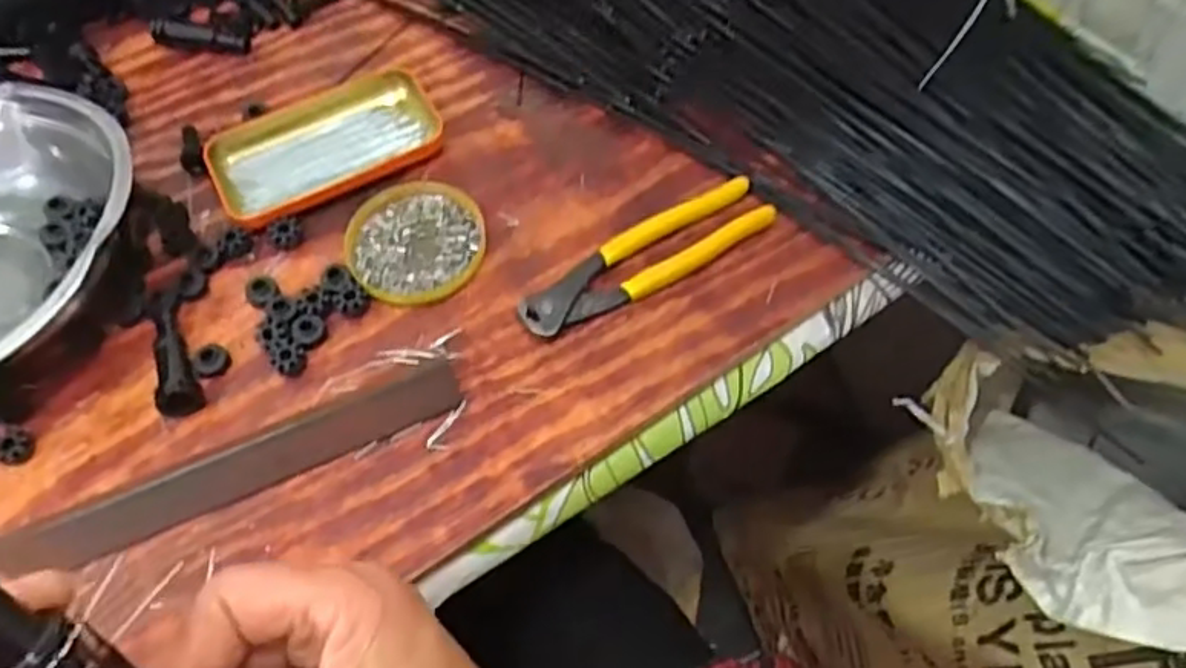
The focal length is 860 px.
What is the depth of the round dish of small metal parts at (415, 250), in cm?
52.7
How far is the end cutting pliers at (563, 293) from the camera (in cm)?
51.0
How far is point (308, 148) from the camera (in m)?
0.55
